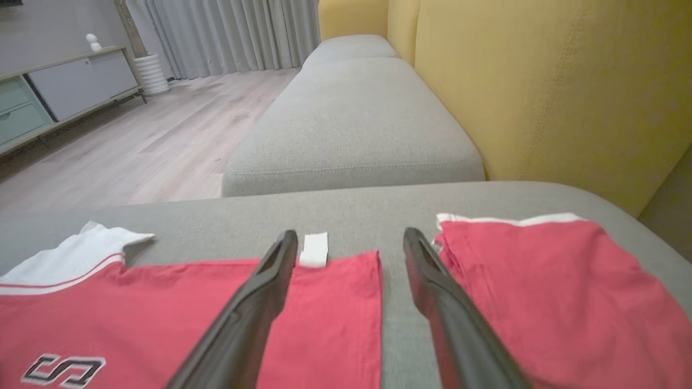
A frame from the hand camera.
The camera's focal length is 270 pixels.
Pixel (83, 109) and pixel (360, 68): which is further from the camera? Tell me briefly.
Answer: From the camera's viewpoint, the farther of pixel (83, 109) and pixel (360, 68) is pixel (83, 109).
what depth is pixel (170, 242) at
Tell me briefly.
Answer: Measured from the camera, pixel (170, 242) is 12.4 inches away.
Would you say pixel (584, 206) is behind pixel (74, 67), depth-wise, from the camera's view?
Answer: No.
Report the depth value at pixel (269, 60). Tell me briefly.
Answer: Looking through the camera, pixel (269, 60) is about 126.3 inches away.
